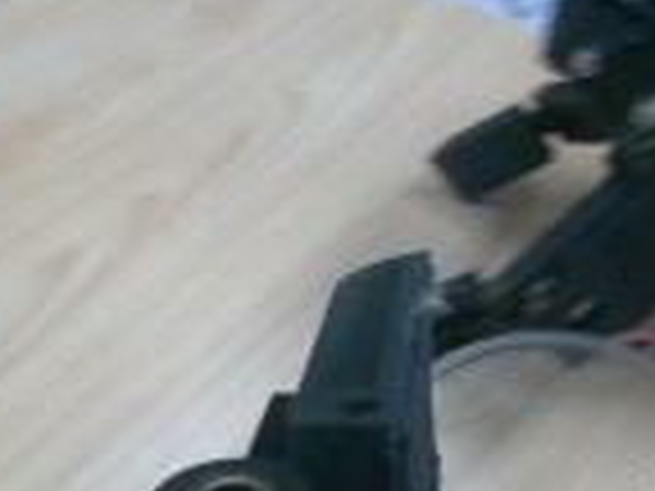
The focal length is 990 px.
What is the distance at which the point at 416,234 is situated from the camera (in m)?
0.350

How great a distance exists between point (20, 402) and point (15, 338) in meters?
0.025

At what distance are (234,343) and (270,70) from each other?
148 millimetres

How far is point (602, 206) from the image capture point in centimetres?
25.7

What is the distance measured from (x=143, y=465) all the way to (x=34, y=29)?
229 millimetres

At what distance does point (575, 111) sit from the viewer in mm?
319

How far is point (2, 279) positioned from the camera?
0.333 metres

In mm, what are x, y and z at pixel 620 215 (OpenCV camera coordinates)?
(76, -8, 248)

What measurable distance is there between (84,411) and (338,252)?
0.100m

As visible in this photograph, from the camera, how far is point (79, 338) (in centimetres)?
31.5

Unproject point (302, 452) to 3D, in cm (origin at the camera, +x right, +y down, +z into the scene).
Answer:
(-0.2, 1.6, 7.8)

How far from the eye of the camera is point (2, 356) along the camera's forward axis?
1.018ft

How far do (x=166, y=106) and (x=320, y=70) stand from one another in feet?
0.216

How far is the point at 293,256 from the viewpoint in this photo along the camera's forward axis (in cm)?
34.1

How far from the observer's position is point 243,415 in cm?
29.3

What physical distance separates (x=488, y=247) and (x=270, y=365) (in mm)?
91

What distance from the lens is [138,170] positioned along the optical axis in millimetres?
373

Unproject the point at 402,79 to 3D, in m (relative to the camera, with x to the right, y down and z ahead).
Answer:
(0.033, -0.069, 0.417)
